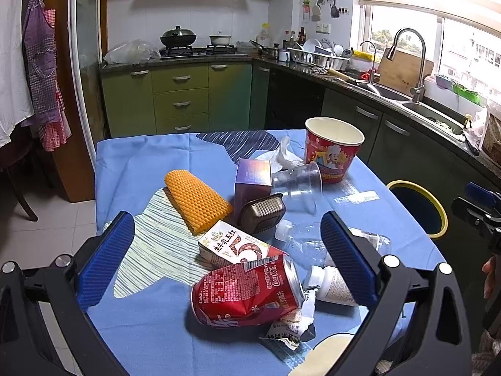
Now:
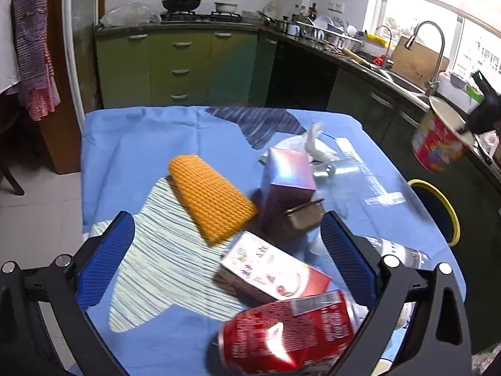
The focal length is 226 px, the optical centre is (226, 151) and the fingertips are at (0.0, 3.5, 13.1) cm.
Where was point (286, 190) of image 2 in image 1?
[248, 187]
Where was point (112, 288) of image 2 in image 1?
[118, 267]
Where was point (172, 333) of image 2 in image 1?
[161, 299]
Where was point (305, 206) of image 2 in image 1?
[264, 199]
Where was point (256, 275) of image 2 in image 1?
[225, 250]
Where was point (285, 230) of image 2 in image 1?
[249, 219]
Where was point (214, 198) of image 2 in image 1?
[198, 199]
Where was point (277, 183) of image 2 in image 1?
[241, 182]
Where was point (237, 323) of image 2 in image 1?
[204, 280]
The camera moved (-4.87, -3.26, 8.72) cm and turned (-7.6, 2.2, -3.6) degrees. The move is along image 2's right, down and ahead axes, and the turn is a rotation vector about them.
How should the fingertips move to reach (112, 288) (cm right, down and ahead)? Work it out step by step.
Match in image 1: (118, 267)
Lens distortion: too large to triangulate
Depth by eye ~ 19.1 cm
Right of the camera ~ -12.6 cm
Down from the camera ~ 15.2 cm
Offset = (right, down, depth) - fingertips = (-12.6, 15.2, 19.1) - (0.0, 3.5, 13.1) = (-12.6, 11.7, 6.0) cm
Between the fingers? no
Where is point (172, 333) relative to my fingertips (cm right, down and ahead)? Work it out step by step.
Match in image 1: (161, 299)
Lens distortion: too large to triangulate
Depth by eye ~ 16.4 cm
Right of the camera ~ -5.4 cm
Down from the camera ~ 18.1 cm
Offset = (right, down, depth) - fingertips = (-5.4, 18.1, 16.4) - (0.0, 3.5, 13.1) = (-5.4, 14.6, 3.3) cm
Between the fingers? no
